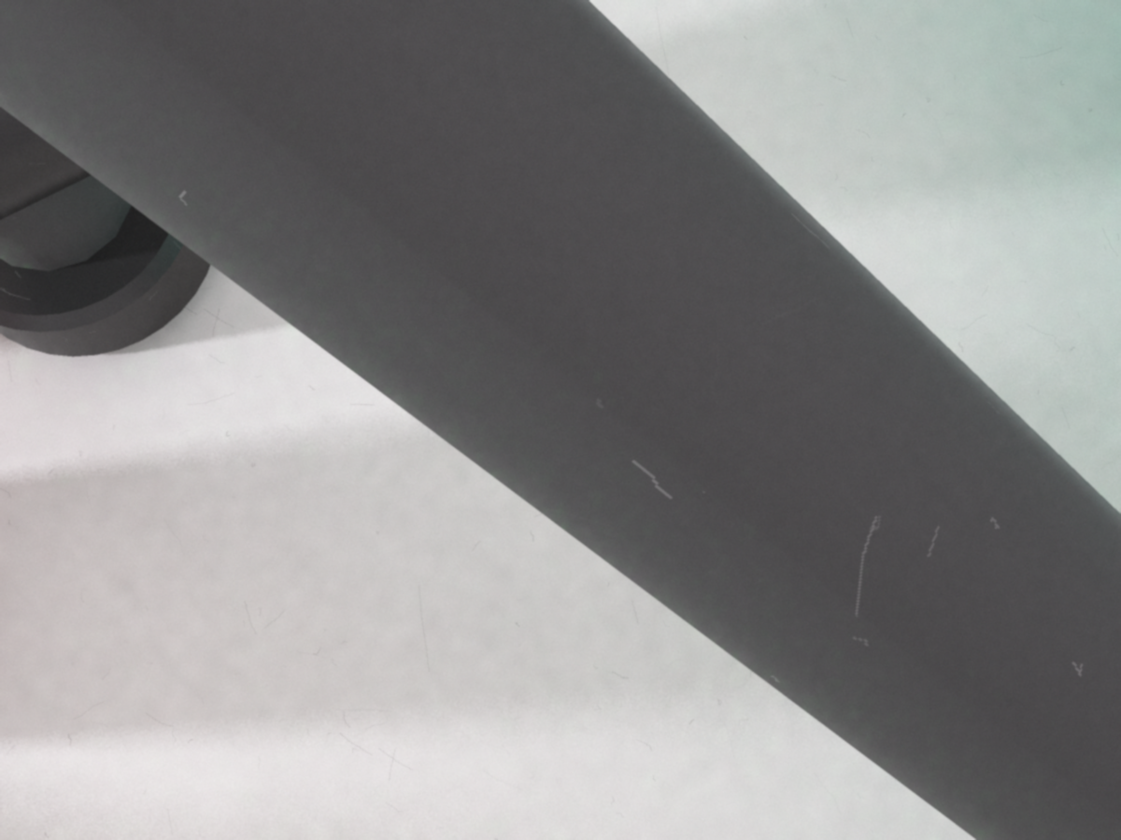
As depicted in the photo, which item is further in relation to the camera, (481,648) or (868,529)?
(481,648)

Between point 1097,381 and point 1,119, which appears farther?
point 1097,381

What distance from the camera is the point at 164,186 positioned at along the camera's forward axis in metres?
0.127

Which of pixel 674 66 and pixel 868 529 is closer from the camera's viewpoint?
pixel 868 529

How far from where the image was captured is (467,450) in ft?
0.491

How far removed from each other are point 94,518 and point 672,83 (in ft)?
1.011

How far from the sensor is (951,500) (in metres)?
0.151

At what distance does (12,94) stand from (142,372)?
297mm

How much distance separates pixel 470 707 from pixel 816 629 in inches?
9.75

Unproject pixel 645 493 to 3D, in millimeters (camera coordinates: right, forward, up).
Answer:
(10, 144, -8)

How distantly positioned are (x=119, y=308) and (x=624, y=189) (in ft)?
0.950

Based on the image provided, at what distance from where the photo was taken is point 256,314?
416mm

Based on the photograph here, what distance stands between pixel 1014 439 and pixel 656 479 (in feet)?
0.168

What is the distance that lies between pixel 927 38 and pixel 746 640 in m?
0.341

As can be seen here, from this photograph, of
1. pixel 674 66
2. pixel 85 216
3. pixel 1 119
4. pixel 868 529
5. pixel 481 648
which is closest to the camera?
pixel 868 529

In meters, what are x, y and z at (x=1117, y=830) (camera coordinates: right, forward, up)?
(0.077, 0.171, -0.057)

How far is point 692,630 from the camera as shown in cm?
39.2

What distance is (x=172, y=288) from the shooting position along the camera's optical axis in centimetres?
39.7

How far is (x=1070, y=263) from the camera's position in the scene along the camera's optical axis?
42.0 cm

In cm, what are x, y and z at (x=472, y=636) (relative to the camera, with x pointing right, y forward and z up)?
(-2.8, 39.1, -6.8)

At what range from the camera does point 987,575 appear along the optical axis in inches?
6.04

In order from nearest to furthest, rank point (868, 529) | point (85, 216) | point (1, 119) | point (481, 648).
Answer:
point (868, 529), point (1, 119), point (85, 216), point (481, 648)

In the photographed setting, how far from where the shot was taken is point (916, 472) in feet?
0.486
